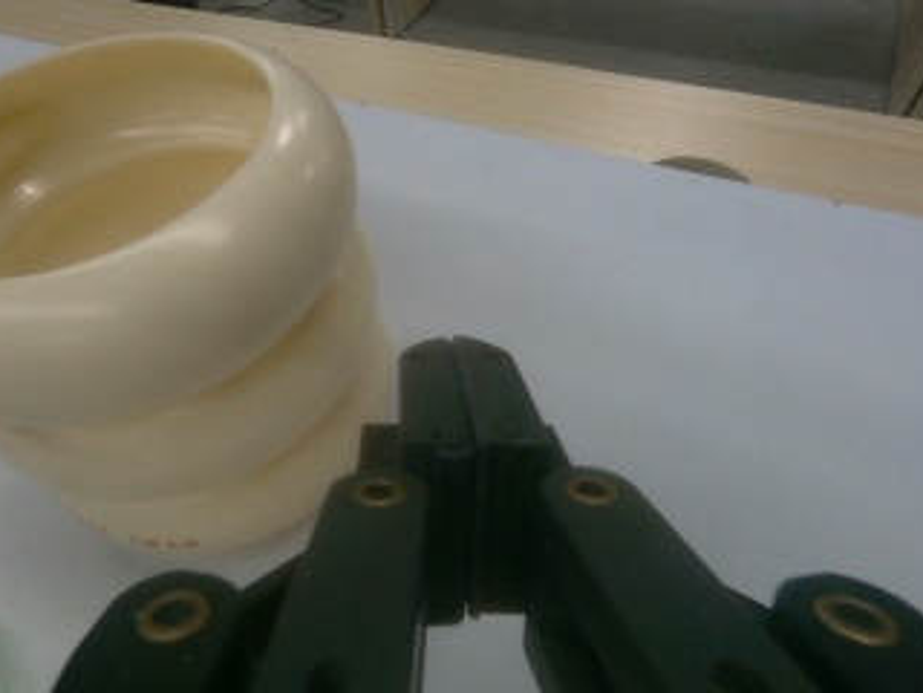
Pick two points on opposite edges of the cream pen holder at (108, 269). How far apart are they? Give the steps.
Real size ≈ 12.5 cm
Edges: (65, 54), (159, 547)
Size in pixels = √((159 - 65)² + (547 - 54)²) = 502 px
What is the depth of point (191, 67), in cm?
15.3
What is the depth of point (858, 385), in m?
0.18
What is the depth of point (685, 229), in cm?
23.3
